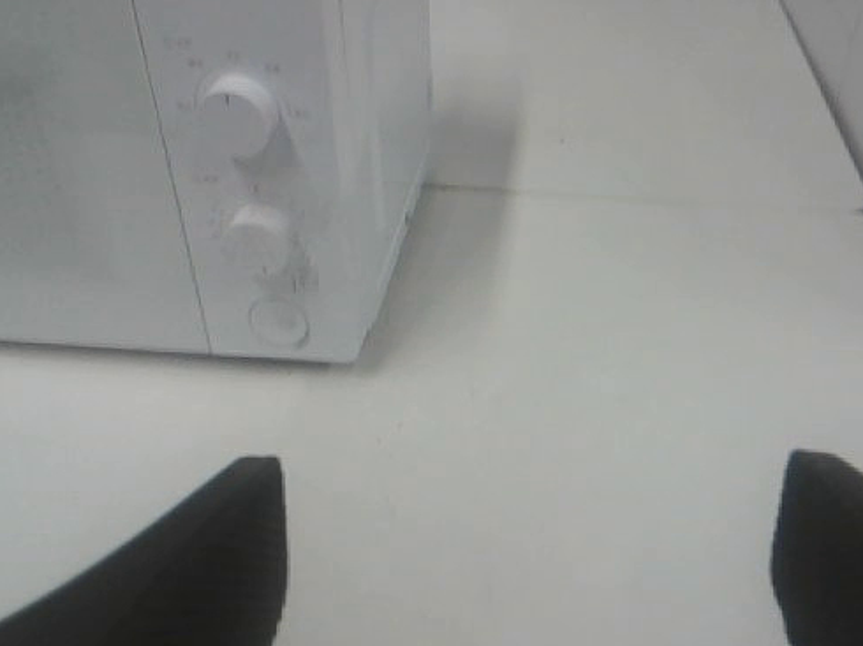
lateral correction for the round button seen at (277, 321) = left
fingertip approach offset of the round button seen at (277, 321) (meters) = 0.395
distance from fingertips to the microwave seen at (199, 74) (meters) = 0.384
